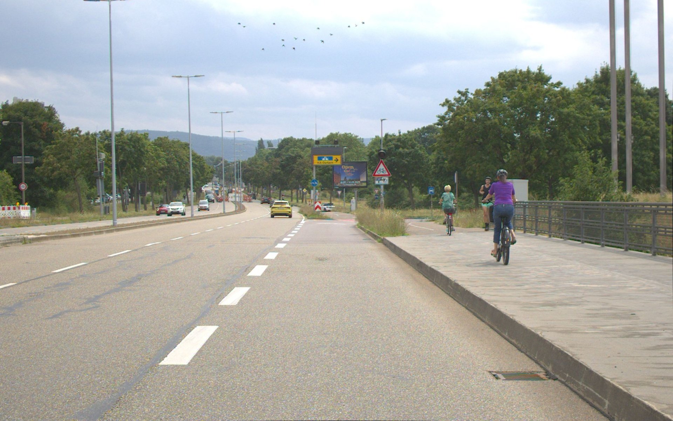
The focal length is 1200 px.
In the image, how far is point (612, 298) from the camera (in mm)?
14993

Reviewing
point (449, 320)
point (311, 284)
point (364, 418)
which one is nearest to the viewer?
point (364, 418)

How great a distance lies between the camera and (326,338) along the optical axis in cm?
1290

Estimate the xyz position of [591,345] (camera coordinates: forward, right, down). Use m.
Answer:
(10.62, 2.27, 1.22)

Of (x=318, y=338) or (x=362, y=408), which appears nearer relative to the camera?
(x=362, y=408)

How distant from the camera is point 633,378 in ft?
29.2

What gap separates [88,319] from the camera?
14291 millimetres

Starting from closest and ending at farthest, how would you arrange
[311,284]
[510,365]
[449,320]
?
[510,365] → [449,320] → [311,284]

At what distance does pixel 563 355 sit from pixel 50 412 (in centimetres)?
438

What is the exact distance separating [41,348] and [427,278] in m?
11.1

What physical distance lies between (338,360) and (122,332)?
10.1ft

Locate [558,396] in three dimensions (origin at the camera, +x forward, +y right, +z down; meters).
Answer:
(9.38, 1.75, 1.48)

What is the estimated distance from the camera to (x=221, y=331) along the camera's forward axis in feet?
44.3

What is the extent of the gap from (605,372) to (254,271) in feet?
47.4

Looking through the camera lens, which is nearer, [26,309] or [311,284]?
[26,309]

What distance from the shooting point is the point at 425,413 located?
854cm

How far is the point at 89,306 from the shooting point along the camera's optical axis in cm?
1586

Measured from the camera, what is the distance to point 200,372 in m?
10.5

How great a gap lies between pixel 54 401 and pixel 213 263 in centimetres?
1616

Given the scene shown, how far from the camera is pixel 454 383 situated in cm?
998

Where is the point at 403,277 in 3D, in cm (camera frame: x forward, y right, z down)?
(2187, 126, 129)

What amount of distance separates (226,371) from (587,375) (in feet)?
10.3

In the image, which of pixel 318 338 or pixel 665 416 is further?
pixel 318 338
